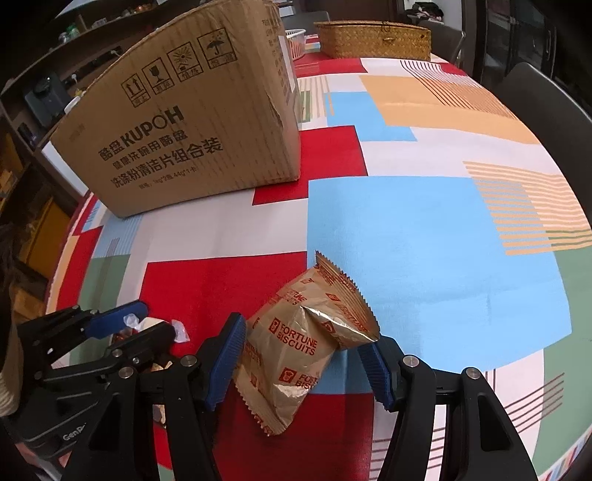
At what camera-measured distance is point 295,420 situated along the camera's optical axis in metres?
0.102

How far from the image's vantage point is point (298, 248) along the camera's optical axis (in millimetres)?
153

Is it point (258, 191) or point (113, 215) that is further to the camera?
point (113, 215)

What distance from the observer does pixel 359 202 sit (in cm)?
16.1

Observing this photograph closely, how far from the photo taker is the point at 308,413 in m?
0.103

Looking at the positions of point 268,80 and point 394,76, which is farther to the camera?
point 394,76

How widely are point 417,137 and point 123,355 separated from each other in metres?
0.296

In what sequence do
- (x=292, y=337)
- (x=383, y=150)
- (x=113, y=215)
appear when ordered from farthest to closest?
(x=113, y=215), (x=383, y=150), (x=292, y=337)

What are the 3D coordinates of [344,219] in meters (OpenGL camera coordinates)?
(0.031, 0.024, -0.157)

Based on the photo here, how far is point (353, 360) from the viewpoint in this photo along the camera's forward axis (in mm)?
113

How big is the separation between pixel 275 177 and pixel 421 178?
0.397 feet

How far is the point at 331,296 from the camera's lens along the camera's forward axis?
9.9cm

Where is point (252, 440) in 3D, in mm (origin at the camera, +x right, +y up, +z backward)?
(-27, -109, -99)

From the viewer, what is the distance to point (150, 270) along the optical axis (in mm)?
174

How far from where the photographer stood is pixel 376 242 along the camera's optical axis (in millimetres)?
144

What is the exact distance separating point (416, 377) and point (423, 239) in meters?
0.100

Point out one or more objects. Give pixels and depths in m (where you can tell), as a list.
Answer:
- woven basket (373, 39)
- patchwork tablecloth (425, 237): 0.138 m
- gold pouch (296, 355): 0.091 m

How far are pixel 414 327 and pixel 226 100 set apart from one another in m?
0.174
